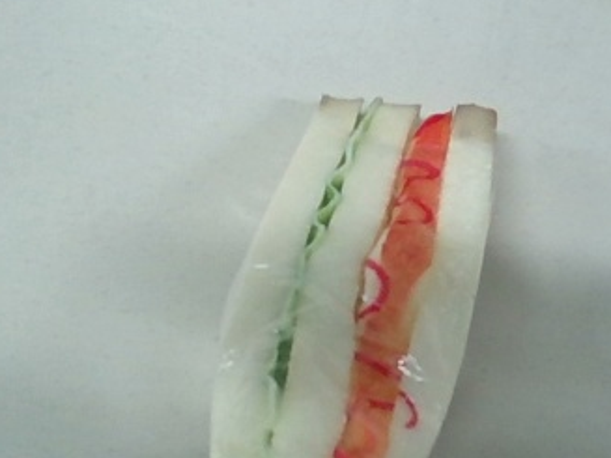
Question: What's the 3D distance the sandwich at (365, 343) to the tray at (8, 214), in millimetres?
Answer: They're about 136 mm apart.

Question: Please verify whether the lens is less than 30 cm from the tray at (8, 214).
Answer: yes

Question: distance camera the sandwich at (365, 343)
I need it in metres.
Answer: Somewhere near 0.140 m.

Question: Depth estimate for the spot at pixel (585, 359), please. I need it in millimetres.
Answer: It's roughly 215 mm from the lens.

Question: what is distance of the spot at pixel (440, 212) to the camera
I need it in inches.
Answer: That's 6.3 in.

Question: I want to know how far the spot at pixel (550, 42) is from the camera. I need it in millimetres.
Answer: Approximately 203 mm.

